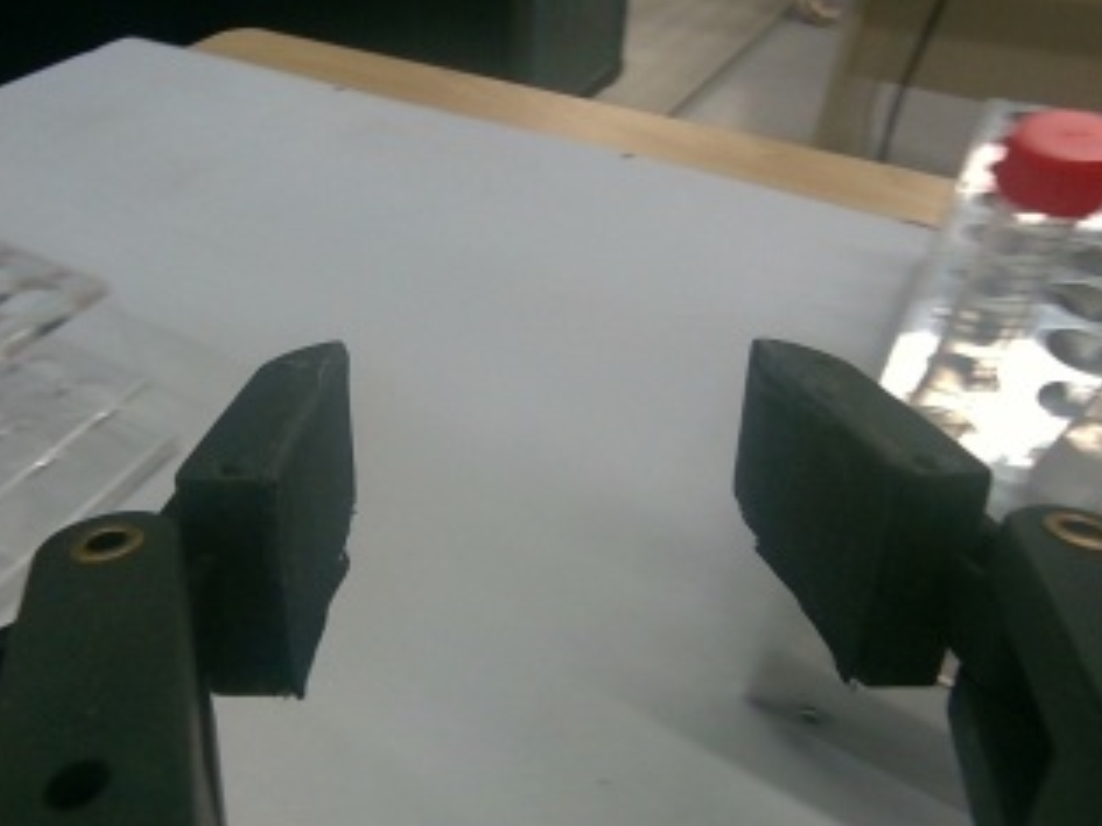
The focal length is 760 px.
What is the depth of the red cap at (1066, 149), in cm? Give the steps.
True span ≈ 2.0 cm
Edges: (1046, 213), (1079, 113)
Span in pixels = √((1079 - 1046)² + (213 - 113)²) = 105 px
Depth = focal length · true span / span in pixels = 760 · 2.0 / 105 = 14.5 cm
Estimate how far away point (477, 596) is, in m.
0.22
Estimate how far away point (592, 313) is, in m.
0.32
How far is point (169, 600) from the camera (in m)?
0.06
